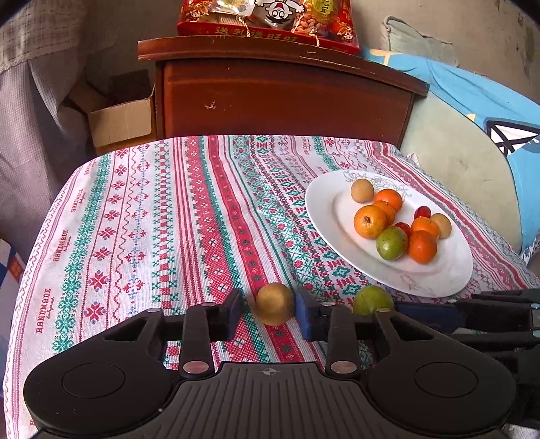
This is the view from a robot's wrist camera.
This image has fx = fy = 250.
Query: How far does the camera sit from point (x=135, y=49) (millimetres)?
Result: About 473 millimetres.
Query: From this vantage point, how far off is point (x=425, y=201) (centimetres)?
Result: About 29.6 centimetres.
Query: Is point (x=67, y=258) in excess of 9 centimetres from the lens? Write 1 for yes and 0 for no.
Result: 1
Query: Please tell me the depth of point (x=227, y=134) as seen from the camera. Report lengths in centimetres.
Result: About 33.7 centimetres.
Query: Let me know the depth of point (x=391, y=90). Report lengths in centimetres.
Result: About 36.0 centimetres.
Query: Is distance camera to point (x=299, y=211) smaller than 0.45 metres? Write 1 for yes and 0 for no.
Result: 1
